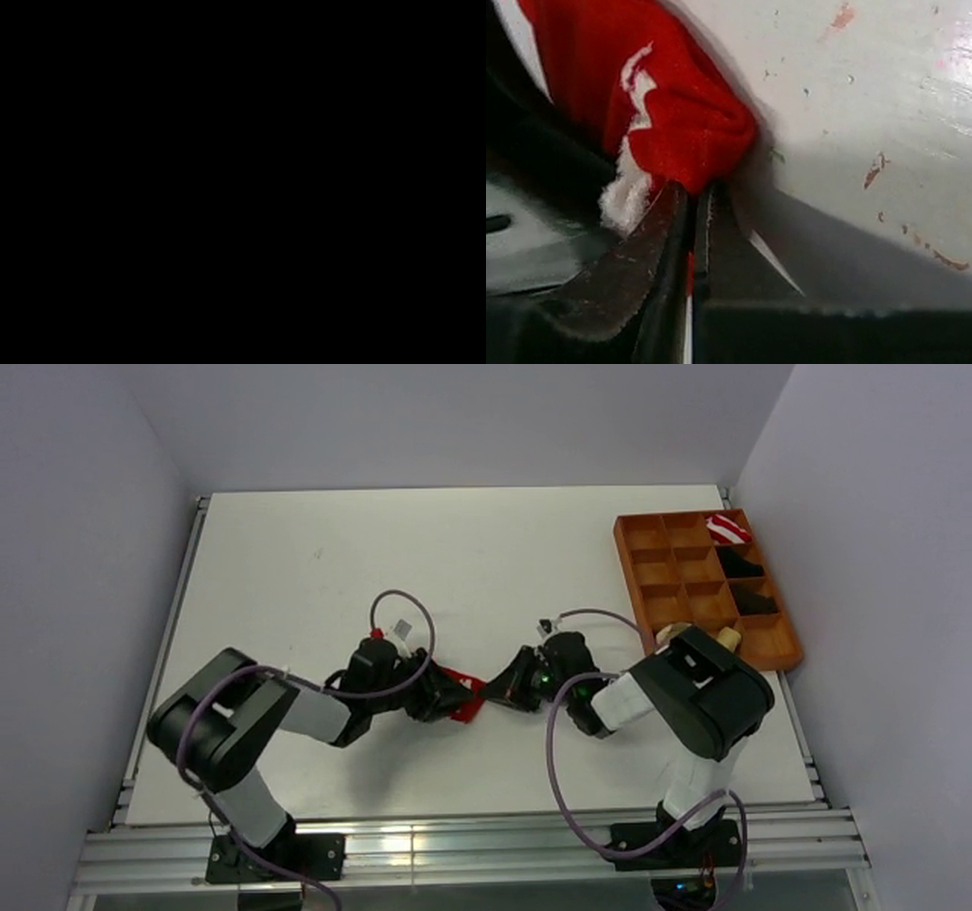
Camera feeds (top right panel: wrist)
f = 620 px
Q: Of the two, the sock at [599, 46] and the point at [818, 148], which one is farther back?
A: Looks like the sock at [599, 46].
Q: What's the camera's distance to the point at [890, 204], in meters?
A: Its depth is about 0.106 meters.
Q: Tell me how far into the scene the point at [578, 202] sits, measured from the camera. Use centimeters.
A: Its depth is about 16.3 centimeters.
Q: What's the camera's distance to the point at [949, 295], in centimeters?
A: Somewhere near 10.0 centimeters.
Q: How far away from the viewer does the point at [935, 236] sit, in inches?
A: Around 3.9 inches.
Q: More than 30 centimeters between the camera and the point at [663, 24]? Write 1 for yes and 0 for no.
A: 0
